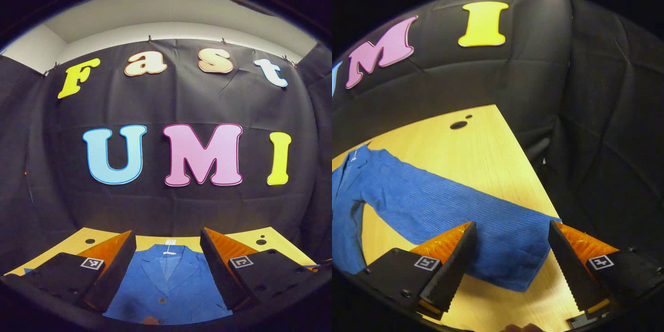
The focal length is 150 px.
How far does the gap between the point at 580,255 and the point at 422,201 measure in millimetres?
220

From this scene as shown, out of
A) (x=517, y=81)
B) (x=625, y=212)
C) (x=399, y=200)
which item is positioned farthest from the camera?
(x=517, y=81)

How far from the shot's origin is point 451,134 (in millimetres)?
383

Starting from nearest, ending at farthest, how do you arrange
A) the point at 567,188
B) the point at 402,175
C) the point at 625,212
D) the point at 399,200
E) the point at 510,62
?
1. the point at 399,200
2. the point at 402,175
3. the point at 625,212
4. the point at 510,62
5. the point at 567,188

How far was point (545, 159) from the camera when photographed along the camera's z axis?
817 millimetres

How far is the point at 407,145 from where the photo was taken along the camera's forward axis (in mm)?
378

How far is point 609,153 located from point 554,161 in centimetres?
35.4

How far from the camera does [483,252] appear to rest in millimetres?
140

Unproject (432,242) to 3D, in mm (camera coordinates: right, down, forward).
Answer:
(-56, 71, 98)

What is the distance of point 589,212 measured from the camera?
53.0 centimetres

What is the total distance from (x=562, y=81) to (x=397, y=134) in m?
0.724

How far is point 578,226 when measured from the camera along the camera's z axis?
60.4cm

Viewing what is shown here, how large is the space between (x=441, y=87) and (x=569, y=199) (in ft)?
2.637

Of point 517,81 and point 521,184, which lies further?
point 517,81

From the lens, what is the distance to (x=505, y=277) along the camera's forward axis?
11.5 cm

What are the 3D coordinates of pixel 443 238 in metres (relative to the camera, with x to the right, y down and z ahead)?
(-0.049, 0.071, 0.108)

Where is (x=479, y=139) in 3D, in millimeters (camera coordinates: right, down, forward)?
(-45, -70, 343)

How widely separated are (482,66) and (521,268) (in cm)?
61.1

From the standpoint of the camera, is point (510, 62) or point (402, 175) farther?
point (510, 62)

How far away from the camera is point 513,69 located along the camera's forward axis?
43.9 cm

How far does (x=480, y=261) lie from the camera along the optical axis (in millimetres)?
132

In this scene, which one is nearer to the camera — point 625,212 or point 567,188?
point 625,212

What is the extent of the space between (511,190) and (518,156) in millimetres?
91
